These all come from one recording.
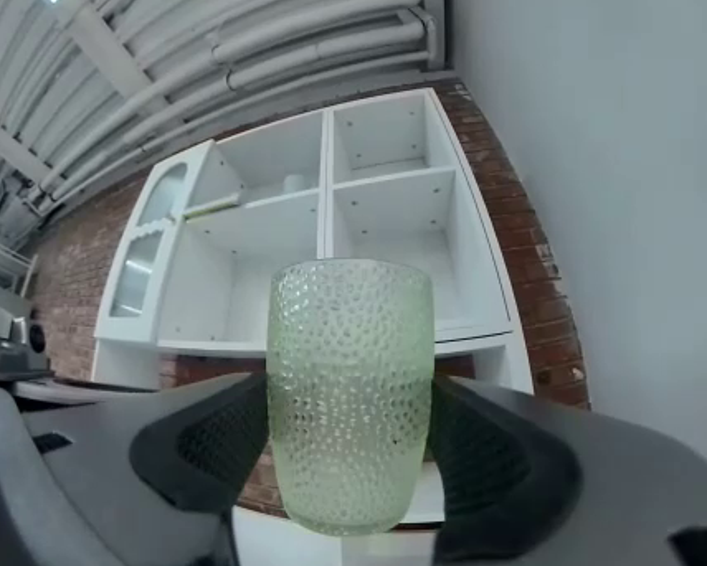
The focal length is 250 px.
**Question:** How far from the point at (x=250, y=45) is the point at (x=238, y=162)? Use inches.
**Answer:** 25.4

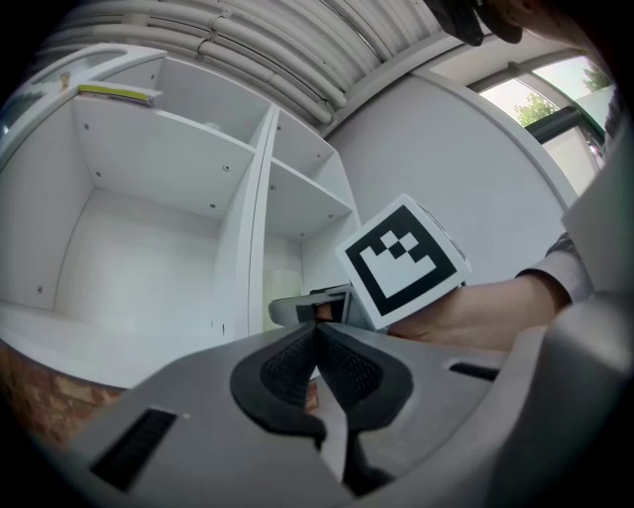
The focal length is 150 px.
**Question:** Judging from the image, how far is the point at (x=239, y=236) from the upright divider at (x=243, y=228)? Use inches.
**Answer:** 0.4

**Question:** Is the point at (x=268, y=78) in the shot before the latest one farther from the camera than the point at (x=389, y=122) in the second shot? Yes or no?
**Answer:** yes

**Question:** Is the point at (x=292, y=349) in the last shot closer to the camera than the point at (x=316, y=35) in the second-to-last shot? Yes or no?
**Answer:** yes

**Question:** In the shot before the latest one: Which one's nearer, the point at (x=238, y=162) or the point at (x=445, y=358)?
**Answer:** point at (x=445, y=358)

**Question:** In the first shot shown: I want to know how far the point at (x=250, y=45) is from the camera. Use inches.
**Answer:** 30.2

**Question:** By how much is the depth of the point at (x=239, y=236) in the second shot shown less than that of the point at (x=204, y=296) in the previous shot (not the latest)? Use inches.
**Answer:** 18.4

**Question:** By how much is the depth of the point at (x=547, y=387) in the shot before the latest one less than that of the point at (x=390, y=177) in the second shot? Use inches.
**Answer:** 5.4

